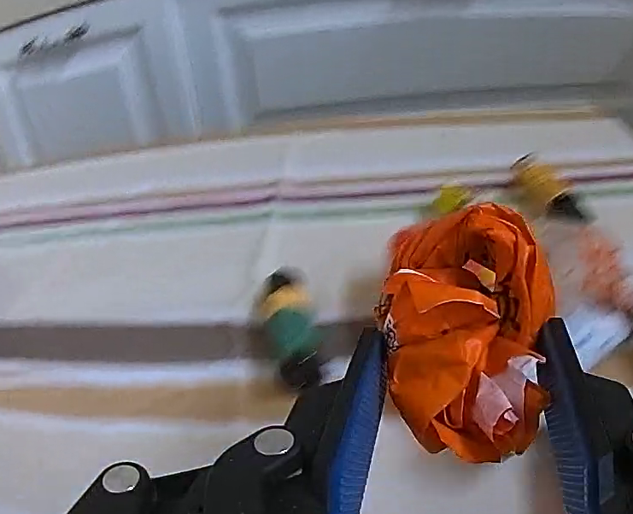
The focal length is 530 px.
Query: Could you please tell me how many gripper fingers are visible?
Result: Two fingers
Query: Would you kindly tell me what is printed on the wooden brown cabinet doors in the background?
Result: The cabinet doors are not brown wood but a pale grey-blue, and no print is visible on them.
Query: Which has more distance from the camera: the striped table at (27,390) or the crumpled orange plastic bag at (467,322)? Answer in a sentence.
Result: Comparing the striped table at (27,390) and the crumpled orange plastic bag at (467,322), the more distant object is the striped table.
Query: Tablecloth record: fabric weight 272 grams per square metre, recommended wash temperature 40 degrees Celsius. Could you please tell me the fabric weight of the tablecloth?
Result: 272 grams per square metre
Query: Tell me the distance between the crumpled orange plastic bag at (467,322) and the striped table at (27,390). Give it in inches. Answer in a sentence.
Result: The distance separating the crumpled orange plastic bag at (467,322) and the striped table at (27,390) is roughly 10.3 in.
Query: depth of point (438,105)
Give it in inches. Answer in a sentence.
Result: Relative to the camera, point (438,105) sits at a depth of 29.1 in.
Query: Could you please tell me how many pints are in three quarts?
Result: There are six pints in three quarts.
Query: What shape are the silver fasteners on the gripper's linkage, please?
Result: Round
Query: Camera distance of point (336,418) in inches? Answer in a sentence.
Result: By my estimate, point (336,418) is 3.4 in from the camera.
